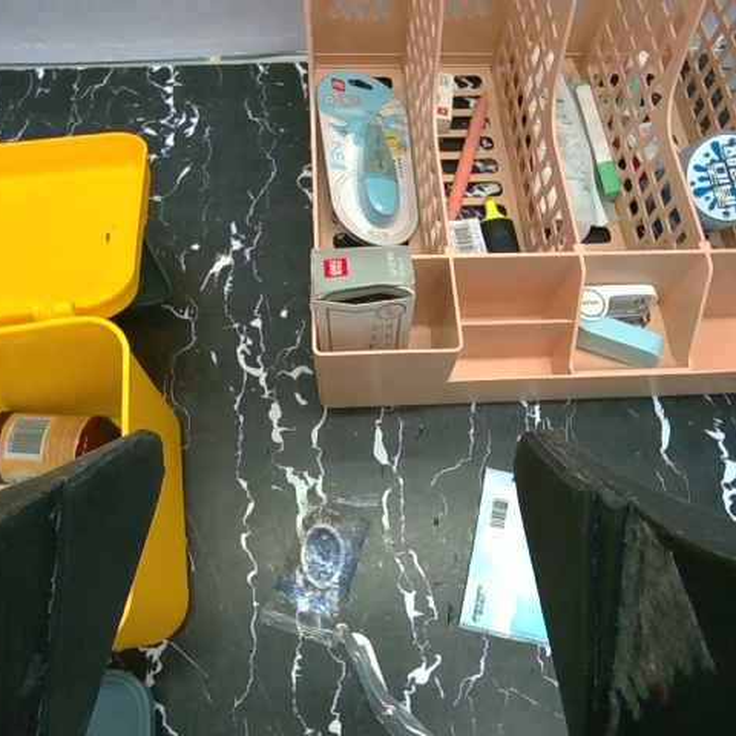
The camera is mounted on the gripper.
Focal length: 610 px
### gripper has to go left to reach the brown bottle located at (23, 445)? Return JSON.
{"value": true}

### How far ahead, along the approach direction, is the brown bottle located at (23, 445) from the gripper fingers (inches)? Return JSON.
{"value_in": 4.4}

